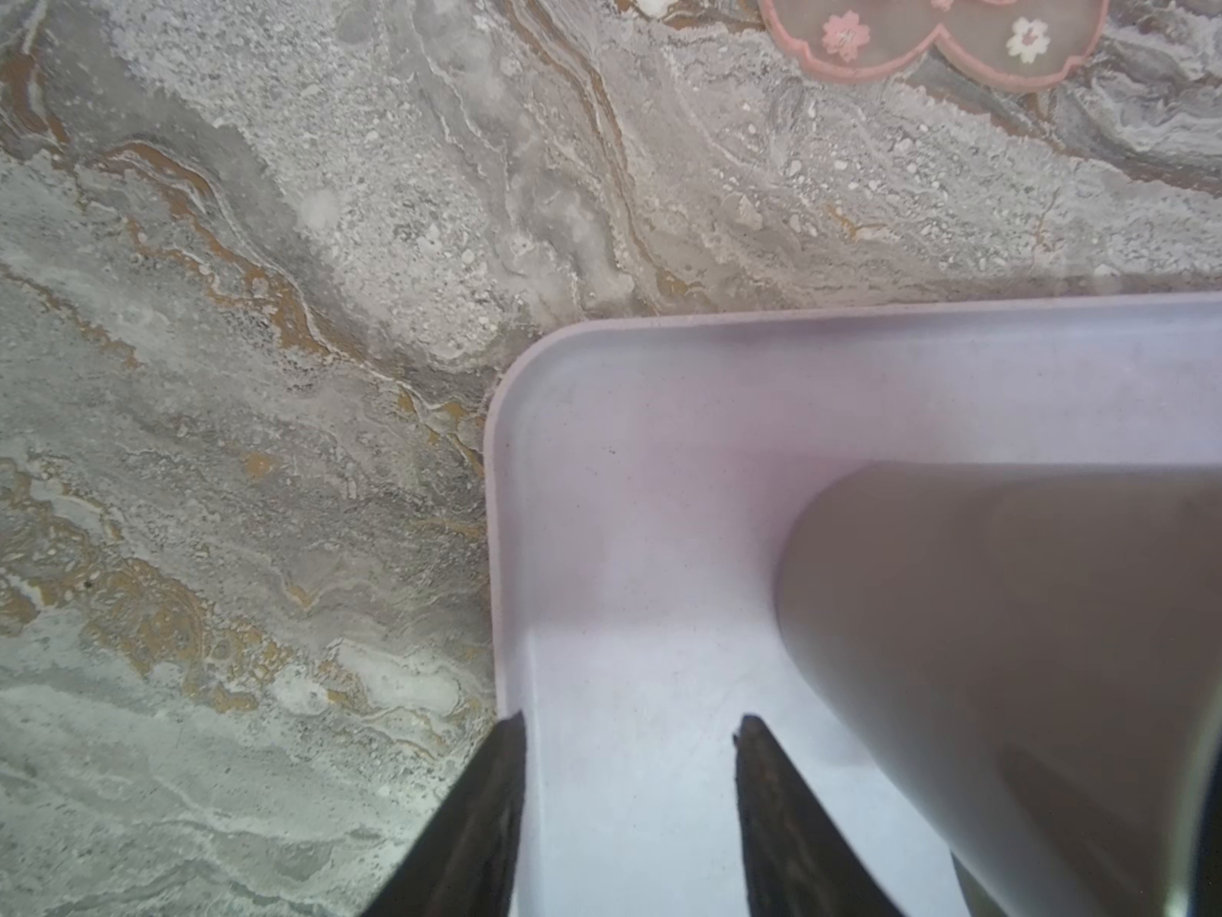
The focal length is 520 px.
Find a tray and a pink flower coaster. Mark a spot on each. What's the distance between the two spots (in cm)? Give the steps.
Tray: pixel (670, 434), depth ≈ 16.2 cm
Pink flower coaster: pixel (1016, 43), depth ≈ 17.3 cm
Offset in the image plane ≈ 17.1 cm
Depth offset = 17.3 - 16.2 = 1.1 cm
Distance = sqrt(offset in the image plane^2 + depth offset^2) = sqrt(17.1^2 + 1.1^2) = 17.1 cm
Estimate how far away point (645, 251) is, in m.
0.165
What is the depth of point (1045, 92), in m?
0.175
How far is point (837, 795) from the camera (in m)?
0.164
